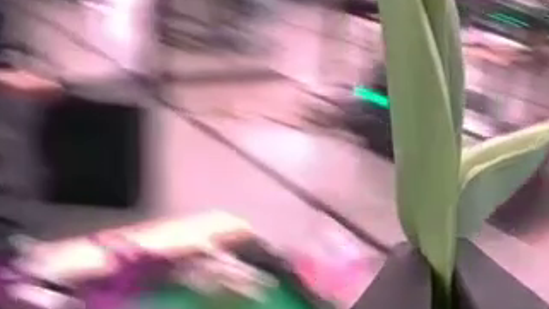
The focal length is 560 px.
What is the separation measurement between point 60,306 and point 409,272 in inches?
32.27

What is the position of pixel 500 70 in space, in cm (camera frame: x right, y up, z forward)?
(189.9, 71.2, 446.1)

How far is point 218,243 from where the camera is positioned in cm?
97.5

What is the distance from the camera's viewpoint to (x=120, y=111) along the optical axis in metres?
2.85

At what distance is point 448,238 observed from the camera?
9.2 cm

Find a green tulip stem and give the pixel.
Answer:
(421, 99)

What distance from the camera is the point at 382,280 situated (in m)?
0.09

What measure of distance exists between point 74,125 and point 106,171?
273 mm

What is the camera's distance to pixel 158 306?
0.82 meters

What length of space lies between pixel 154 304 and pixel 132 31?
4.11 metres

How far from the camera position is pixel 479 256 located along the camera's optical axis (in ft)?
0.30

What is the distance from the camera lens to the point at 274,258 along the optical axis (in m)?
0.93

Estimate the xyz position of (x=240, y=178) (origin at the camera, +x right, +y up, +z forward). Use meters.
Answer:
(-0.192, -0.149, 3.495)

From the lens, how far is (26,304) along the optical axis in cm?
50.4
